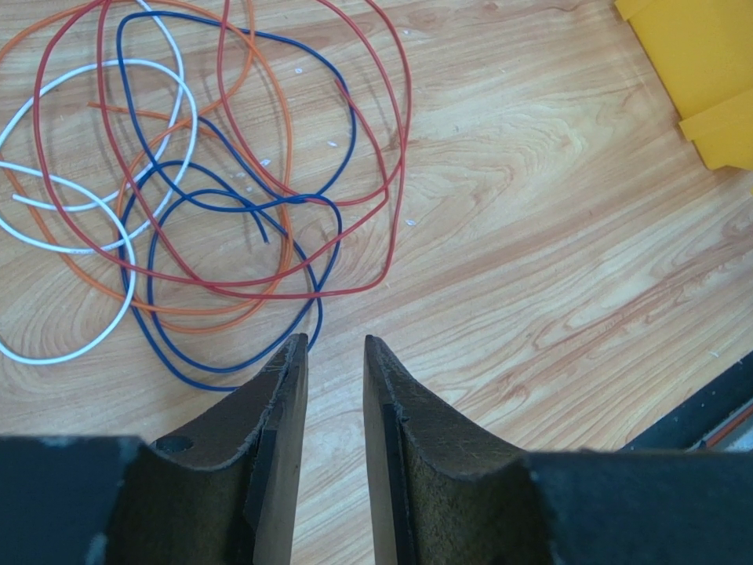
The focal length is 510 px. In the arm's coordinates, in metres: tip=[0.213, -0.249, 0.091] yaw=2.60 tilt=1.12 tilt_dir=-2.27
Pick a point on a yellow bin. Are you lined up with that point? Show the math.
Yellow bin: pixel (740, 52)
Going straight down, the gripper lands at: (276, 367)
Offset right in the picture ≈ 0.250 m
Offset up in the picture ≈ 0.182 m
Picture right, in the arm's axes = (cos(yaw), sin(yaw)) = (cos(2.60), sin(2.60)) = (-0.857, 0.516)
Picture up, in the arm's axes = (-sin(yaw), cos(yaw)) = (-0.516, -0.857)
Move = offset right × picture right + offset up × picture up = 0.250 × (-0.857, 0.516) + 0.182 × (-0.516, -0.857) = (-0.308, -0.027) m
New position = tip + move = (0.213, -0.249) + (-0.308, -0.027) = (-0.095, -0.276) m
Length of the move = √((-0.308)² + (-0.027)²) = 0.309 m
Lined up (within 0.02 m)? 0.309 ≥ 0.02, so no
